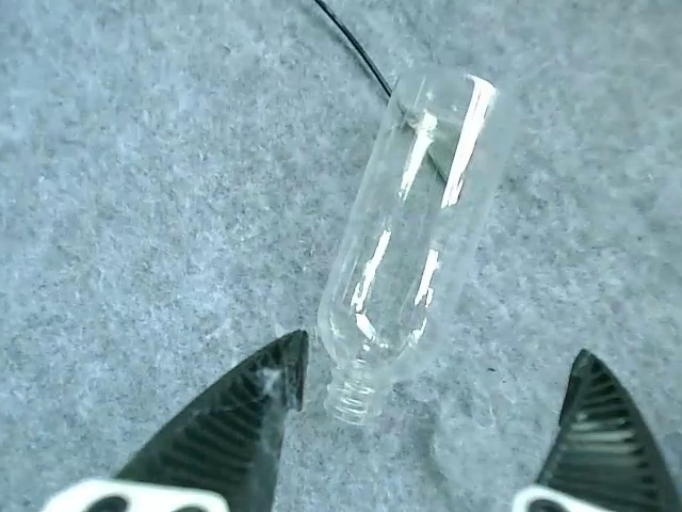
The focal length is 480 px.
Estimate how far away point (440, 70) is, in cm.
18.1
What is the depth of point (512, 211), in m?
0.176
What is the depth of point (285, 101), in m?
0.183
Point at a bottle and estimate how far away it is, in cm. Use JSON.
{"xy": [432, 176], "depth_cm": 17.8}
